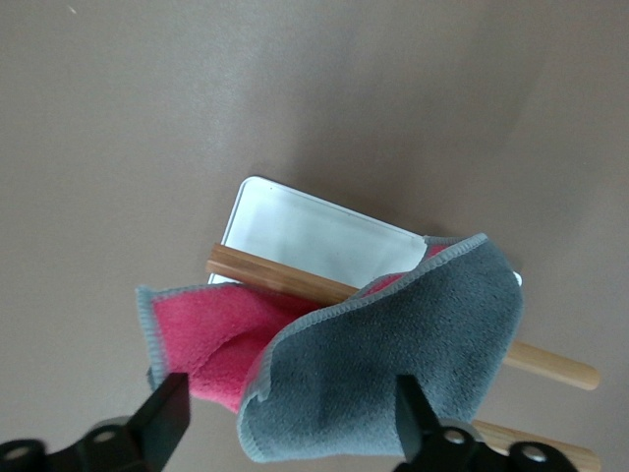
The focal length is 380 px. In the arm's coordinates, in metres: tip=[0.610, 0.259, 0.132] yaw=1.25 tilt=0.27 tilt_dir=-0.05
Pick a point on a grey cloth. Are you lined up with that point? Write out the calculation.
Grey cloth: pixel (442, 324)
Where the gripper would land: (293, 384)
Offset right in the image ≈ 0.067 m
Offset up in the image ≈ 0.020 m
Image right, in the arm's axes = (cos(yaw), sin(yaw)) = (cos(1.25), sin(1.25)) = (0.315, 0.949)
Image up, in the arm's axes = (-sin(yaw), cos(yaw)) = (-0.949, 0.315)
Move = offset right · image right + offset up · image up = 0.067 · (0.315, 0.949) + 0.020 · (-0.949, 0.315) = (0.002, 0.070) m
New position = tip + move = (0.610, 0.259) + (0.002, 0.070) = (0.612, 0.329) m
Length of the move = √(0.002² + 0.070²) = 0.070 m
Lined up (within 0.02 m)? 0.070 ≥ 0.02, so no
